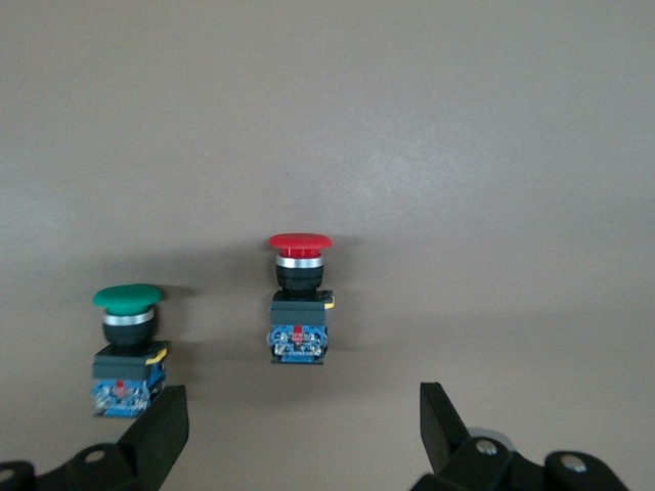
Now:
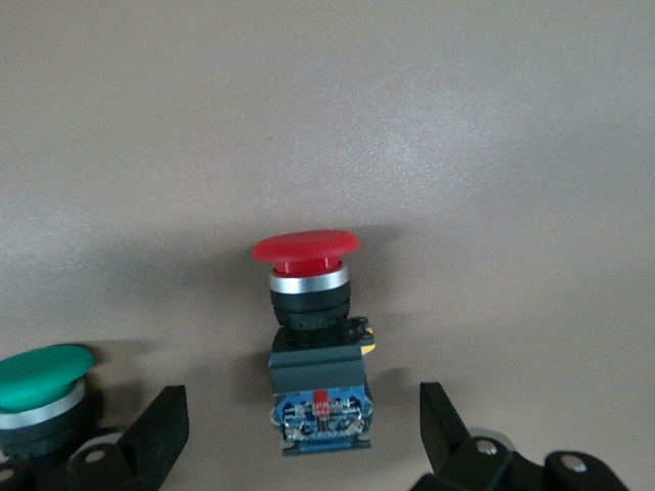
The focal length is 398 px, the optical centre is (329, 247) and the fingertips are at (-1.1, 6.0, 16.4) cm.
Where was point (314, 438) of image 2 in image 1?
[291, 354]
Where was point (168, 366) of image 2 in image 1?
[205, 306]
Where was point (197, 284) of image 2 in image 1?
[229, 257]
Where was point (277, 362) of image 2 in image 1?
[275, 307]
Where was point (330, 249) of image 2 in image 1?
[315, 245]
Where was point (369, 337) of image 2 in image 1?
[331, 299]
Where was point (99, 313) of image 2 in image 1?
[166, 268]
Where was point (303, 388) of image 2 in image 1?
[288, 323]
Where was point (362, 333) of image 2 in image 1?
[327, 297]
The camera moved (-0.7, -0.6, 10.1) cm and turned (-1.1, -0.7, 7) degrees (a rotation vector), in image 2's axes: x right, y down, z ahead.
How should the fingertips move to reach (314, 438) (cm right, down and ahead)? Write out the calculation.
In image 1: (291, 354)
Lens distortion: small
Corrected for the turn = (291, 354) rotated by (1.1, 0.7, -7) degrees = (309, 349)
Shift in y = 349 - 438 = -89 px
Pixels from centre = 349 - 247 = 102 px
Depth = (focal length · move down - pixels from centre · move ahead) / shift = (398 · (-0.6) - 102 · 10.1) / (-89) = (-238.8 - 1030.2) / (-89) = -1269 / (-89) = 14.3 cm
Right of the camera = (x - centre x) · depth / focal length = (314 - 329) · 14.3 / 398 = -0.5 cm
Down from the camera = (y - centre y) · depth / focal length = (438 - 247) · 14.3 / 398 = 6.9 cm
From the fingertips = (right, down, depth) - fingertips = (-0.5, 6.9, 14.3) - (-1.1, 6.0, 16.4) = (0.6, 0.9, -2.1) cm
Is that point where the fingertips would close? yes
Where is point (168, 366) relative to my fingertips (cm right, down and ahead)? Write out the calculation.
In image 1: (205, 306)
Lens distortion: small
Corrected for the turn = (205, 306) rotated by (1.1, 0.7, -7) degrees = (218, 312)
Shift in y = 312 - 366 = -54 px
Pixels from centre = 312 - 247 = 65 px
Depth = (focal length · move down - pixels from centre · move ahead) / shift = (398 · (-0.6) - 65 · 10.1) / (-54) = (-238.8 - 656.5) / (-54) = -895.3 / (-54) = 16.6 cm
Right of the camera = (x - centre x) · depth / focal length = (168 - 329) · 16.6 / 398 = -6.7 cm
Down from the camera = (y - centre y) · depth / focal length = (366 - 247) · 16.6 / 398 = 5.0 cm
From the fingertips = (right, down, depth) - fingertips = (-6.7, 5.0, 16.6) - (-1.1, 6.0, 16.4) = (-5.6, -1.0, 0.2) cm
Is that point where the fingertips would close? no
